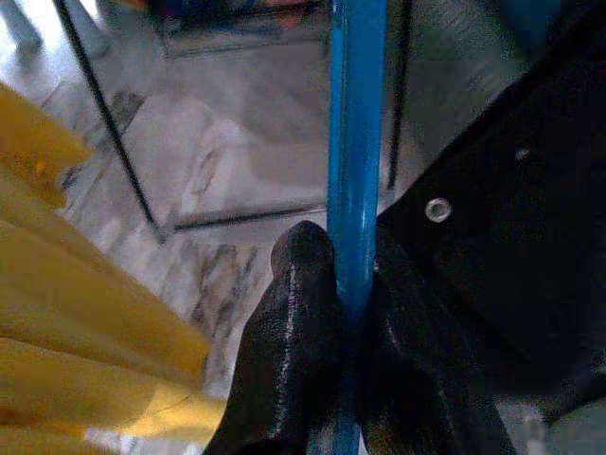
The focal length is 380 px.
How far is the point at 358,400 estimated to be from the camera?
0.071 meters

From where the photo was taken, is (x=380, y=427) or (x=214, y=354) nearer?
(x=380, y=427)

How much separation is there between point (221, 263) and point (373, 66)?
2.702ft

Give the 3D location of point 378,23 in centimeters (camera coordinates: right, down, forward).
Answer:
(1.2, -3.3, 6.4)

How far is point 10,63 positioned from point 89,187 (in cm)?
54.4

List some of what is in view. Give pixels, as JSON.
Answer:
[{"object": "blue hanger", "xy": [356, 142]}]

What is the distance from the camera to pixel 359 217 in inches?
2.59

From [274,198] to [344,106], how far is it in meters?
0.854

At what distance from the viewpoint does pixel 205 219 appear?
35.29 inches

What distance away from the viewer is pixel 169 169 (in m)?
0.955

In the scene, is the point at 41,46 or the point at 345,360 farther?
the point at 41,46

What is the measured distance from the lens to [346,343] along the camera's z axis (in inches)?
2.74

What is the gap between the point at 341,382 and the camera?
0.068 meters

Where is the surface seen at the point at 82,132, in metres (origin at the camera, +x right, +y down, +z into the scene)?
(-0.592, -0.242, 1.012)

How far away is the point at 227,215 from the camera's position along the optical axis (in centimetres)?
90.0

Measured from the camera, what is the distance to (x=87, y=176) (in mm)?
953

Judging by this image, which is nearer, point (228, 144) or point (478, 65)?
point (478, 65)
